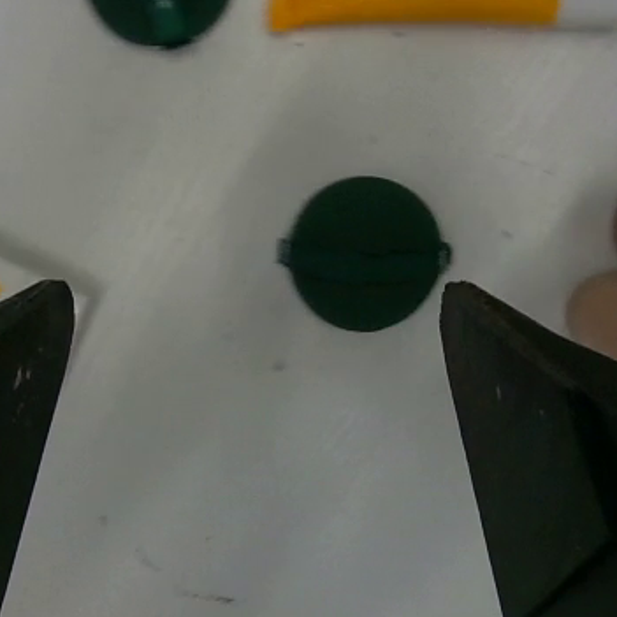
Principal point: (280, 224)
How is the dark green disc positioned relative to the camera? Give its x, y, z in m, where the axes are x right, y down, z forward.
(0.029, 0.010, 0.233)
